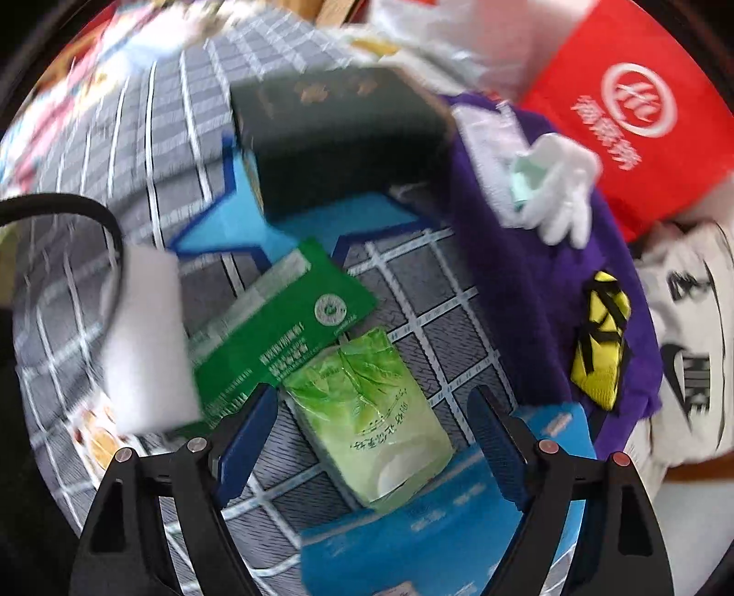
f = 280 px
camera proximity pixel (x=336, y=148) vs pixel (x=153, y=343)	pixel (x=153, y=343)
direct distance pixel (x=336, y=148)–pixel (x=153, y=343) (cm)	11.8
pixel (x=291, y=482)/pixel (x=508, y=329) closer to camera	pixel (x=291, y=482)
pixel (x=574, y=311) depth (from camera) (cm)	18.4
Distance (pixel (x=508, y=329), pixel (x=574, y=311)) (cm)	8.3
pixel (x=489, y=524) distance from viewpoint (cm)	8.3
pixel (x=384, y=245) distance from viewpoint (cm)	16.6
